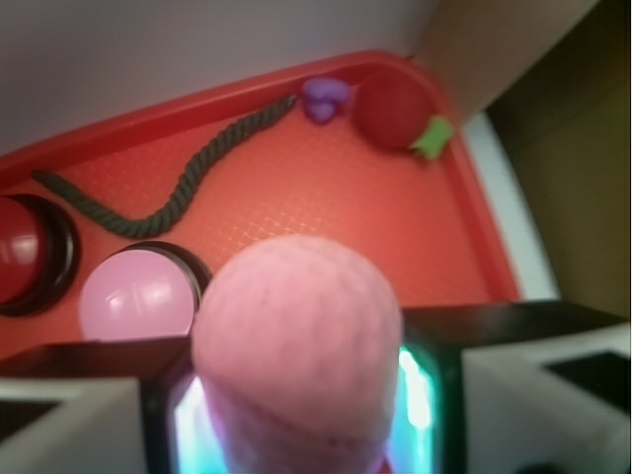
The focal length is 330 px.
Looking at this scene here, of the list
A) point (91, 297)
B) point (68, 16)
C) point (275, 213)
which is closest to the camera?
point (68, 16)

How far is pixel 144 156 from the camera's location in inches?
10.19

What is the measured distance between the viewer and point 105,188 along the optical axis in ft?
0.829

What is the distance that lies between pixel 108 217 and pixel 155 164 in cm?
5.5

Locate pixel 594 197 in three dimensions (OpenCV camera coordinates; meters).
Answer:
(0.219, -0.032, 0.222)

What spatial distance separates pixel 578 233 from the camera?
0.242m

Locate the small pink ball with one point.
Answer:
(296, 346)

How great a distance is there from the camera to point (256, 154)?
0.864ft

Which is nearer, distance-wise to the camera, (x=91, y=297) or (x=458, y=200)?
(x=91, y=297)

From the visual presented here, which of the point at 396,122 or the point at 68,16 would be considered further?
the point at 396,122

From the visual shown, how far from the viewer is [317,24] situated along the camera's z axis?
225 mm

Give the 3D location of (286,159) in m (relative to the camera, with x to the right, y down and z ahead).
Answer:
(-0.011, -0.067, 0.264)

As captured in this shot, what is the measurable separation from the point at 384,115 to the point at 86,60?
21.2cm

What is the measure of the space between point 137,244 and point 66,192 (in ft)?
0.271

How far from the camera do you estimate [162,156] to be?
0.259 meters

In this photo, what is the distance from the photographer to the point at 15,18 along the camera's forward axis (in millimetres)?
149

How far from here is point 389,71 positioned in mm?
258

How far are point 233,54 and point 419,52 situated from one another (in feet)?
0.503
